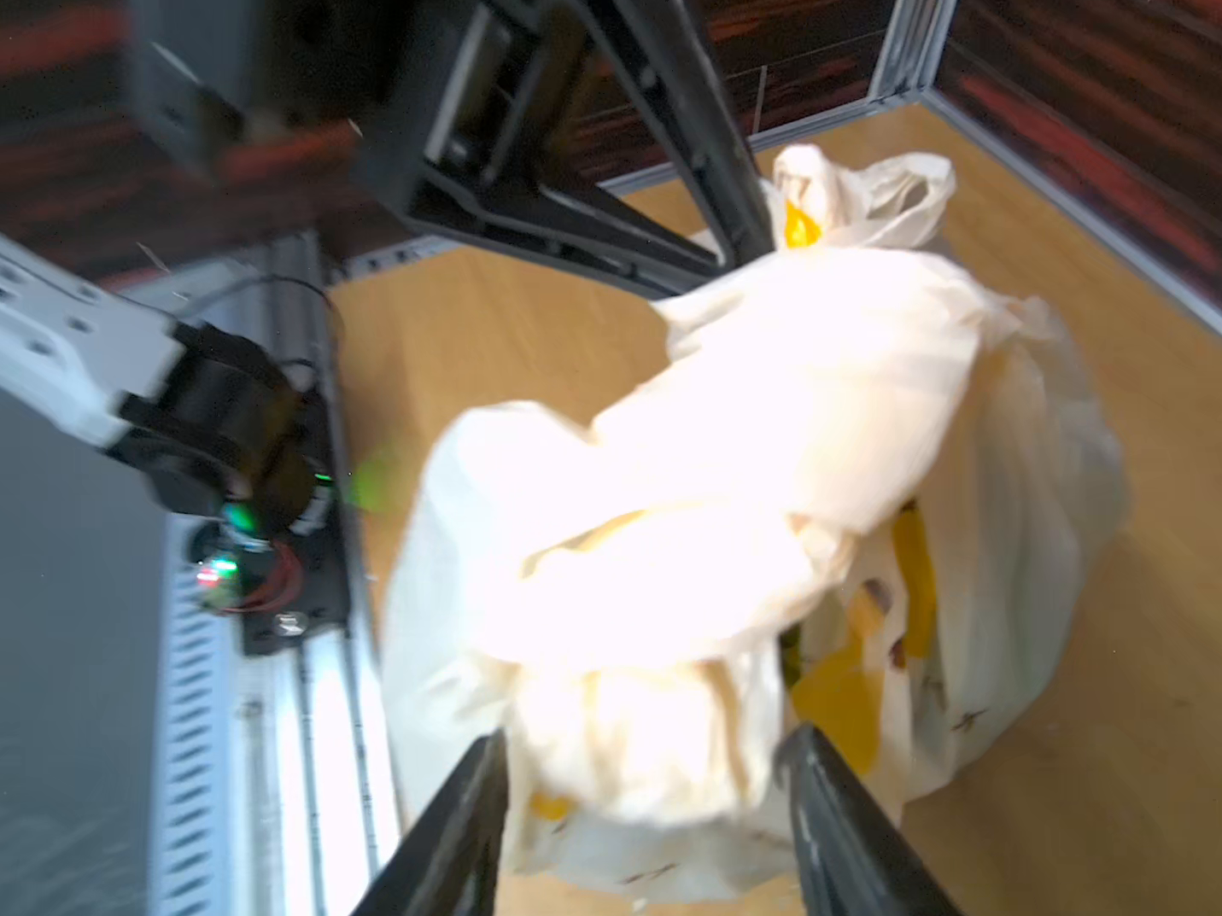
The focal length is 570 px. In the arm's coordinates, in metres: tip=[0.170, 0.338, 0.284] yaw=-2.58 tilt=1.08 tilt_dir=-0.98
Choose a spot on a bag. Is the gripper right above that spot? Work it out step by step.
Bag: at (590, 633)
Going straight down, the gripper lands at: (664, 841)
Error right in the picture ≈ -0.011 m
Error up in the picture ≈ 0.015 m
Picture right, in the arm's axes = (cos(yaw), sin(yaw)) = (cos(-2.58), sin(-2.58)) = (-0.846, -0.533)
Picture up, in the arm's axes = (-sin(yaw), cos(yaw)) = (0.533, -0.846)
Move = error right * picture right + error up * picture up = -0.011 * (-0.846, -0.533) + 0.015 * (0.533, -0.846) = (0.017, -0.007) m
Target = tip + move = (0.170, 0.338) + (0.017, -0.007) = (0.187, 0.331) m
Distance to move = sqrt(0.017^2 + (-0.007)^2) = 0.018 m
Lined up (within 0.02 m)? 0.018 < 0.02, so yes
